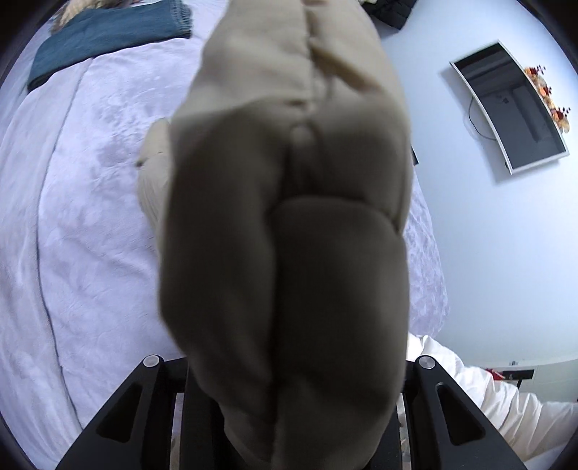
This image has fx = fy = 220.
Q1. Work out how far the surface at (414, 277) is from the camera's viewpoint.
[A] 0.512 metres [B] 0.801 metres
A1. [A]

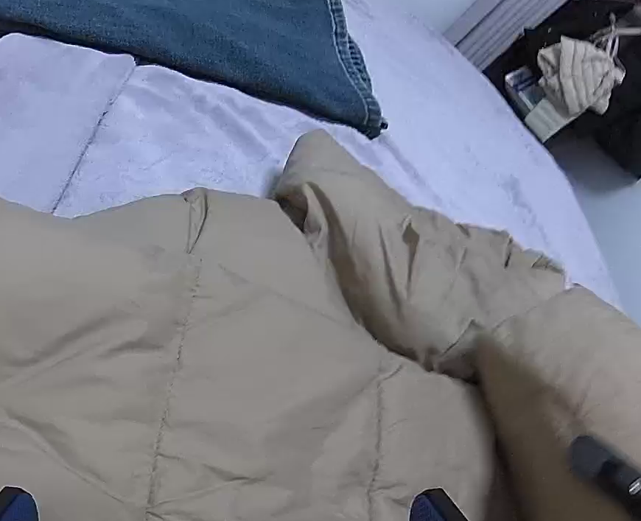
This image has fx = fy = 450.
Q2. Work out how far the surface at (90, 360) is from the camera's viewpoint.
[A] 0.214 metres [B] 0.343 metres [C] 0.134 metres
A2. [C]

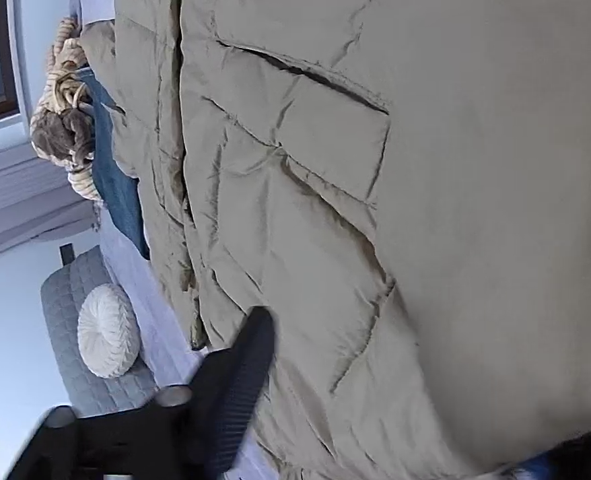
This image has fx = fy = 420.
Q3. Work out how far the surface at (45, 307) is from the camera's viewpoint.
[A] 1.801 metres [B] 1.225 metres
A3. [A]

